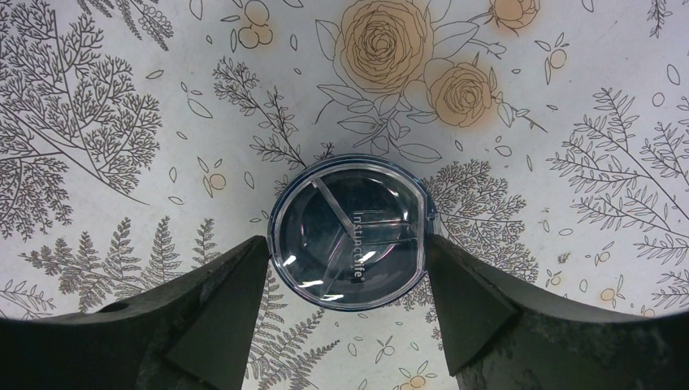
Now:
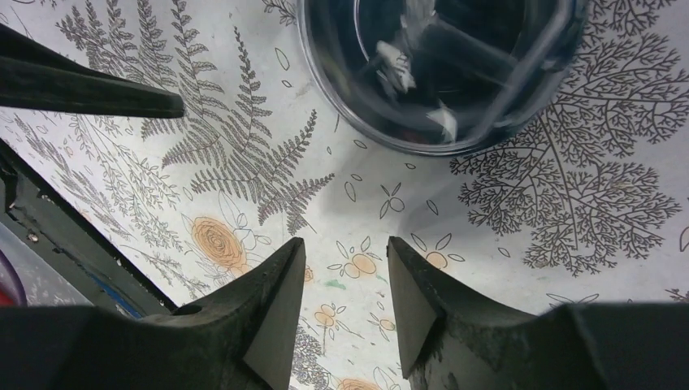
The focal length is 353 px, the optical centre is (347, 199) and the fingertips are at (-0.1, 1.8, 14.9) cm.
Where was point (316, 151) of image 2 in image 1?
[325, 326]
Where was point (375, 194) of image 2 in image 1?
[372, 346]
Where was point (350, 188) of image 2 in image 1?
[352, 348]
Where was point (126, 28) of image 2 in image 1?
[132, 253]
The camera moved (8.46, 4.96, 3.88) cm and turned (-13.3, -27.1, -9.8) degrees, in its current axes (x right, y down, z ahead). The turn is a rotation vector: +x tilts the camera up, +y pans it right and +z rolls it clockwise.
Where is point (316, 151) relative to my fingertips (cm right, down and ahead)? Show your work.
Same point in image 1: (325, 326)
Lens distortion: small
Corrected for the turn = (325, 326) rotated by (13.3, 27.1, 9.8) degrees = (481, 253)
Disparity in x = 481 - 316 = 165 px
Pixels from centre = 481 - 347 = 134 px
Depth = (focal length * move right - pixels from centre * move ahead) / disparity = (353 * 8.46 - 134 * 3.88) / 165 = (2986.38 - 519.92) / 165 = 2466.46 / 165 = 14.9 cm
Right of the camera = (x - centre x) * depth / focal length = (316 - 347) * 14.9 / 353 = -1.3 cm
Down from the camera = (y - centre y) * depth / focal length = (151 - 199) * 14.9 / 353 = -2.0 cm
Offset = (right, down, depth) - fingertips = (-1.3, -2.0, 14.9) - (-0.1, 1.8, 14.9) = (-1.2, -3.8, 0.0) cm
If I closed now, would that point be between the fingertips? no
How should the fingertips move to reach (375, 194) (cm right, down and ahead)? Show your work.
Same point in image 1: (372, 346)
Lens distortion: small
Corrected for the turn = (372, 346) rotated by (13.3, 27.1, 9.8) degrees = (529, 287)
Disparity in x = 529 - 375 = 154 px
Pixels from centre = 529 - 347 = 182 px
Depth = (focal length * move right - pixels from centre * move ahead) / disparity = (353 * 8.46 - 182 * 3.88) / 154 = (2986.38 - 706.16) / 154 = 2280.22 / 154 = 14.8 cm
Right of the camera = (x - centre x) * depth / focal length = (375 - 347) * 14.8 / 353 = 1.2 cm
Down from the camera = (y - centre y) * depth / focal length = (194 - 199) * 14.8 / 353 = -0.2 cm
Offset = (right, down, depth) - fingertips = (1.2, -0.2, 14.8) - (-0.1, 1.8, 14.9) = (1.3, -2.0, -0.1) cm
If I closed now, would that point be between the fingertips? maybe
